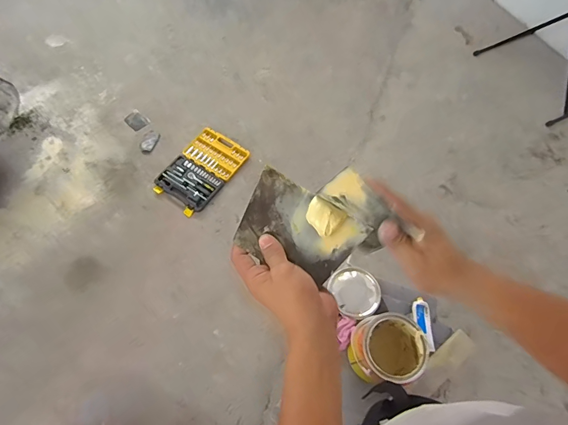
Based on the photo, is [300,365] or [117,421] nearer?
[300,365]

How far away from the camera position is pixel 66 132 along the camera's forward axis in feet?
6.427

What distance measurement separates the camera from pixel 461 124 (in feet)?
6.623

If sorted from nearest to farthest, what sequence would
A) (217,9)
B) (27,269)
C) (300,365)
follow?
(300,365) → (27,269) → (217,9)

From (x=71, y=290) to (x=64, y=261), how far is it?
0.140 meters

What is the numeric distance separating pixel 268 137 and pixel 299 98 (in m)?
0.274

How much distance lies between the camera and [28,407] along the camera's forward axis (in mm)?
1369

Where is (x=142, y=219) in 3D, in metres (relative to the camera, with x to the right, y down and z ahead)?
(-0.649, 0.031, 1.723)

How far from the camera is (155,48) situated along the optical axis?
2.262 meters

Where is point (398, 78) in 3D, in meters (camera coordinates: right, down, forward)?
(0.646, -0.753, 2.122)

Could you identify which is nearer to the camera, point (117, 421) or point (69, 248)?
point (117, 421)

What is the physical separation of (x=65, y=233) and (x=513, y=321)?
1788mm

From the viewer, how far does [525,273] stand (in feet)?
5.743

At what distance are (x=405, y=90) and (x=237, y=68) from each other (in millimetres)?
973

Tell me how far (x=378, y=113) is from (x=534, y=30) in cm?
117.1

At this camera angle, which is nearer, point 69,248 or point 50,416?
point 50,416

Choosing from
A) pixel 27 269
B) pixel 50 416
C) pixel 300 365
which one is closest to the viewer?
pixel 300 365

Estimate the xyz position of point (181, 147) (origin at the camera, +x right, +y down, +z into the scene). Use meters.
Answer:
(-0.517, -0.328, 1.910)

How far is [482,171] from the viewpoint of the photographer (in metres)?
1.767

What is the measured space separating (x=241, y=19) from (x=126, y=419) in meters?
2.194

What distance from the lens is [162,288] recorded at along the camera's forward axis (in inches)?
61.86

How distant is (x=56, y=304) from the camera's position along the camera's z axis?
1558mm

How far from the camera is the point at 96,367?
4.679ft
